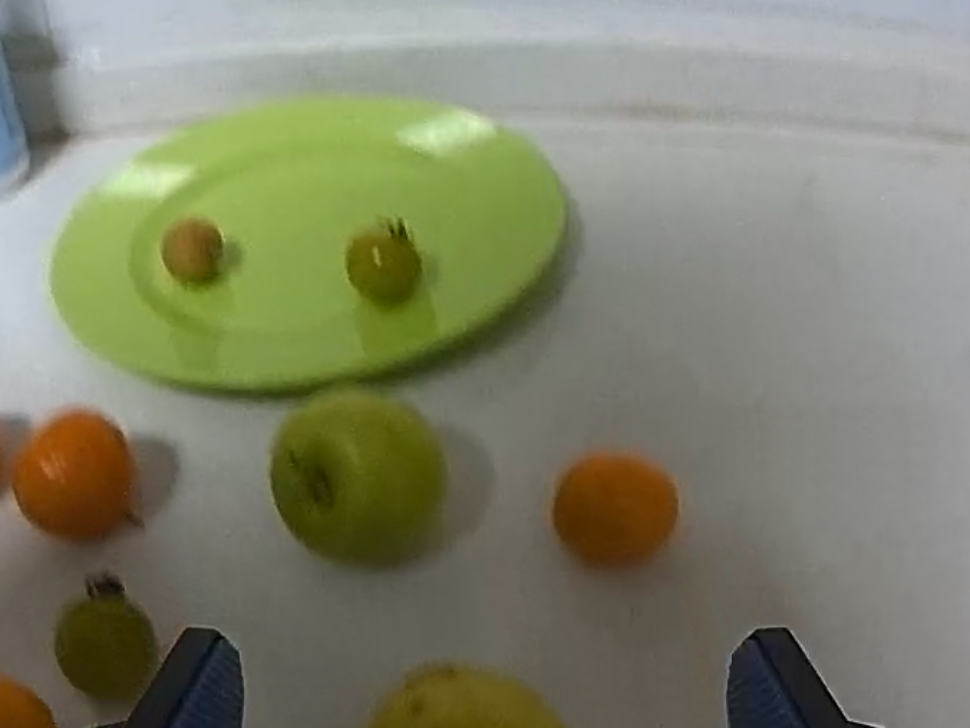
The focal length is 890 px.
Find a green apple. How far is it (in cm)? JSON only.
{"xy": [356, 458], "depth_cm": 23.1}
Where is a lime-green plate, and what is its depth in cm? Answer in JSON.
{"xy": [293, 180], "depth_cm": 40.9}
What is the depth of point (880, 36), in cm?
44.2
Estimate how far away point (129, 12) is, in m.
0.442
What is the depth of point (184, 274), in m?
0.341
